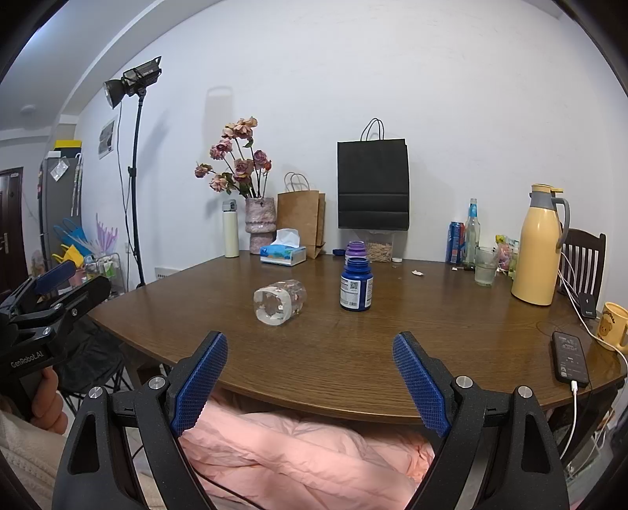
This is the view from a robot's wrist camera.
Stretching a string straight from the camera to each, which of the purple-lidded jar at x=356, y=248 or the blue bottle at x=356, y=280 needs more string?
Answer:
the purple-lidded jar
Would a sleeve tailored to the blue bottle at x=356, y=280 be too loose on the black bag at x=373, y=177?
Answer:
no
